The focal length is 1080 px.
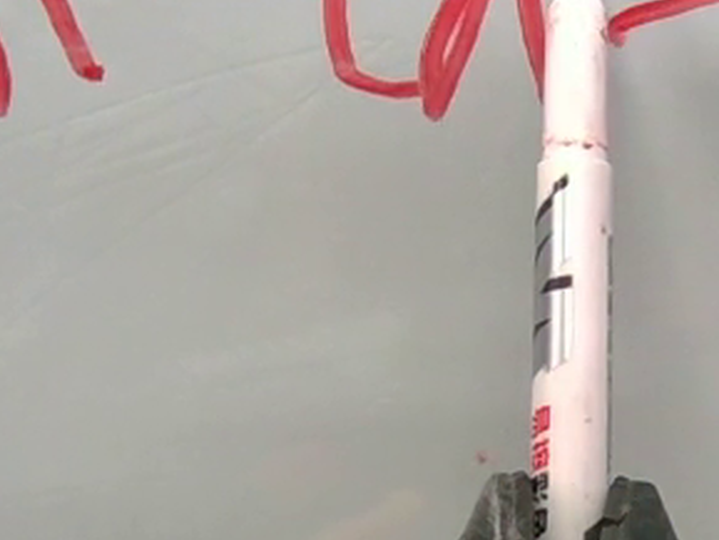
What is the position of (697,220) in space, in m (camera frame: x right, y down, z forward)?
(0.052, -0.008, 0.163)

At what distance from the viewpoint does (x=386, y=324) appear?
0.19 metres

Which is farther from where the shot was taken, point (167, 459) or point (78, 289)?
point (167, 459)

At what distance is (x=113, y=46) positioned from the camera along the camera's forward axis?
16.5 centimetres

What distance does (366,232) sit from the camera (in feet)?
0.59

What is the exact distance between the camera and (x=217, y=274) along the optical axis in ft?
0.63

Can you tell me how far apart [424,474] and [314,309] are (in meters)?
0.05

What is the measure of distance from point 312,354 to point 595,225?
0.08 meters

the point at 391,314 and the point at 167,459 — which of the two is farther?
the point at 167,459

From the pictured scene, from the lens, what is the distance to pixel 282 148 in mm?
172

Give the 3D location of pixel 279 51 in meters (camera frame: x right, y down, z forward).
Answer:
(-0.010, -0.030, 0.161)

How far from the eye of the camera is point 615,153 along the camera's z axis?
0.16 metres

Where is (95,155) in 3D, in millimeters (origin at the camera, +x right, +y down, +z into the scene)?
(-38, -16, 178)

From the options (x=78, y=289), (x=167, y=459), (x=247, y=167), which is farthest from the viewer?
(x=167, y=459)

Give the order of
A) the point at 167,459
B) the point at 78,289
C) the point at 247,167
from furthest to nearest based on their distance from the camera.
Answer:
1. the point at 167,459
2. the point at 78,289
3. the point at 247,167

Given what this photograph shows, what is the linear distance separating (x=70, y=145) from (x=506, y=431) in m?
0.09

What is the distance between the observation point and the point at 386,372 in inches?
7.92

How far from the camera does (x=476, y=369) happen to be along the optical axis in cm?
19.6

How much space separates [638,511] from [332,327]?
8.7cm

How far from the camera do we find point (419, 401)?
0.20 meters

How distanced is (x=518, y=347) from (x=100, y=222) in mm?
71

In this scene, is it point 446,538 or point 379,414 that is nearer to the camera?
point 379,414

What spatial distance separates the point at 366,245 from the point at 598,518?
0.245 feet
